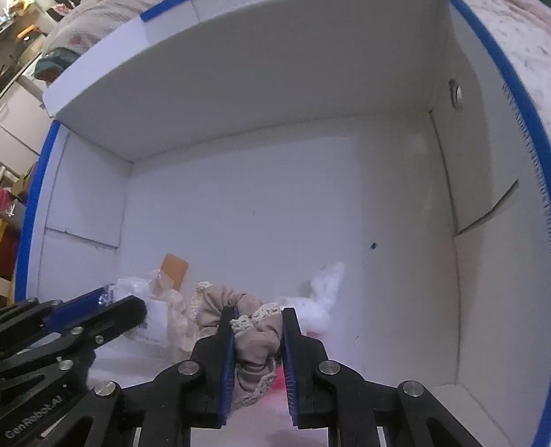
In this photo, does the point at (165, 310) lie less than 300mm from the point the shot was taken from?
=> Yes
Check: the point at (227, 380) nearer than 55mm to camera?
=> No
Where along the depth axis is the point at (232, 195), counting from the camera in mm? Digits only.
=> 233
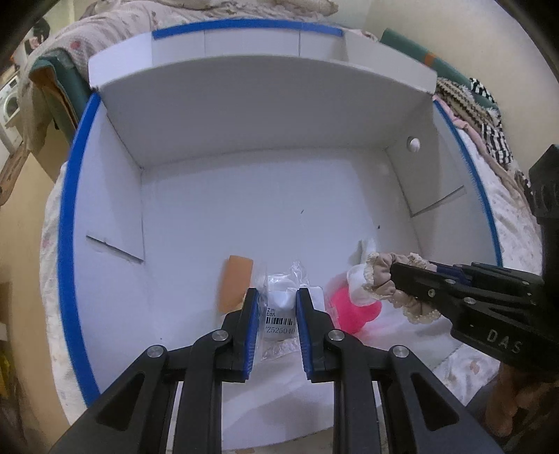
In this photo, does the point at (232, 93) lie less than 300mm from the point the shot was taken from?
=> Yes
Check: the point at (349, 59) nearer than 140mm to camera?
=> No
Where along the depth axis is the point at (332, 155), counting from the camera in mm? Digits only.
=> 248
